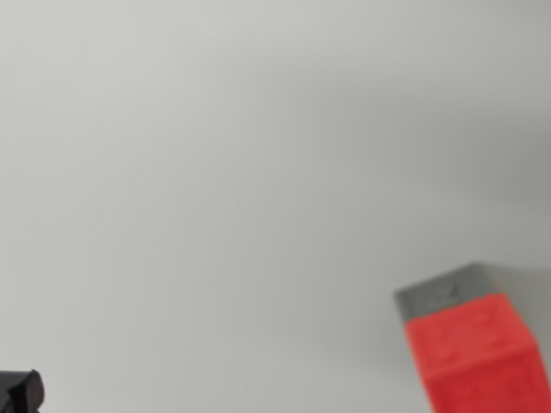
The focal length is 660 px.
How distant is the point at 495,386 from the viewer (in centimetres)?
29.3

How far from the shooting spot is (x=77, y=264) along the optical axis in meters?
0.404

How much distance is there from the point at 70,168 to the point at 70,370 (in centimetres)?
13.0

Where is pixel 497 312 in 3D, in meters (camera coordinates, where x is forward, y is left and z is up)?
(0.318, -0.109, -0.052)

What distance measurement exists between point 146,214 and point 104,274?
0.046 metres

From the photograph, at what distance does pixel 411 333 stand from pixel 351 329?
0.247 ft

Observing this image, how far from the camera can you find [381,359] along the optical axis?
1.341ft

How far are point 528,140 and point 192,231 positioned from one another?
0.201 metres

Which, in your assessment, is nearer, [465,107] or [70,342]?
[465,107]

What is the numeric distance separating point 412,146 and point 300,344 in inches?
5.56

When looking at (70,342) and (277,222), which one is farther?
(70,342)

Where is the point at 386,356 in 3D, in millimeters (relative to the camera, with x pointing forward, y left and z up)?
(408, -70, -94)

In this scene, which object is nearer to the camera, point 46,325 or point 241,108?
point 241,108

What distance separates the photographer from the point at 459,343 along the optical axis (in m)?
0.307

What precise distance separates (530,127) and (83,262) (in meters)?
0.273

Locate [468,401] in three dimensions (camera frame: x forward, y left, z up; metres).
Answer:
(0.296, -0.089, -0.090)

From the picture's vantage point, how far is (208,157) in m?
0.382

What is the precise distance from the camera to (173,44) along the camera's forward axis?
367 mm

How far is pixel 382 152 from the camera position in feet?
1.229

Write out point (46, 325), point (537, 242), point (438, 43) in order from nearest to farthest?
point (438, 43), point (537, 242), point (46, 325)

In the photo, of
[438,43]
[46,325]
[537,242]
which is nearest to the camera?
[438,43]

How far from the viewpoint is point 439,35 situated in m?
0.356

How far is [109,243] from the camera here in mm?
399
